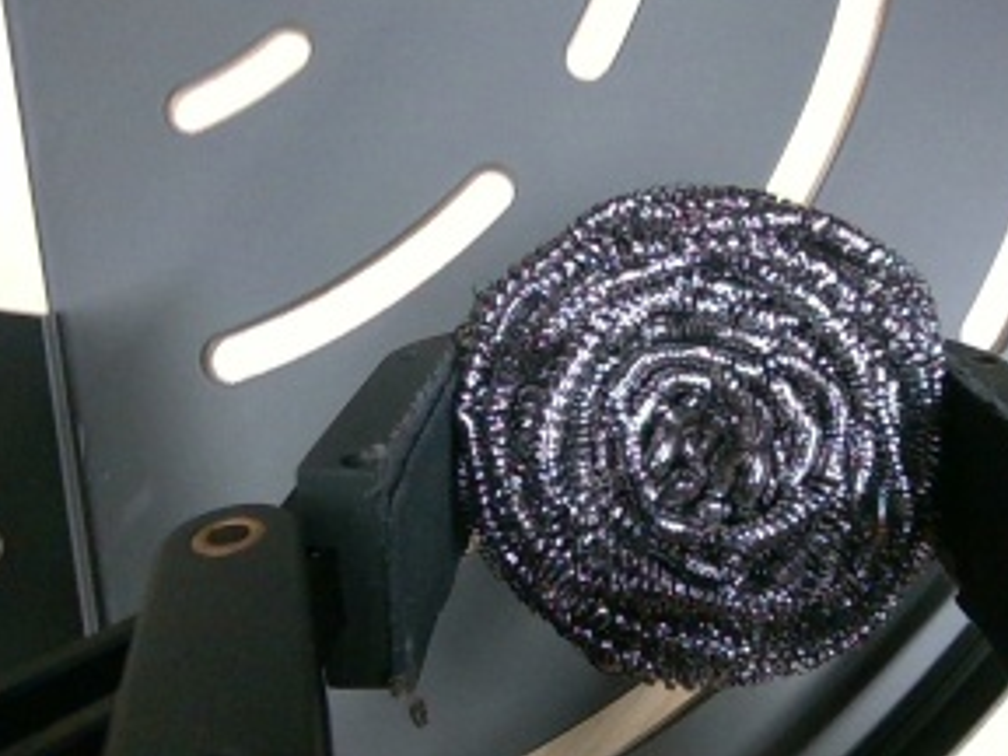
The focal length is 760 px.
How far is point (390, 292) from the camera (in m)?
0.124
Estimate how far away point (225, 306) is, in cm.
12.3
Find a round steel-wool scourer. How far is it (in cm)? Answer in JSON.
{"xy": [705, 355], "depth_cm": 8.2}
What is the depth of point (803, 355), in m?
0.083
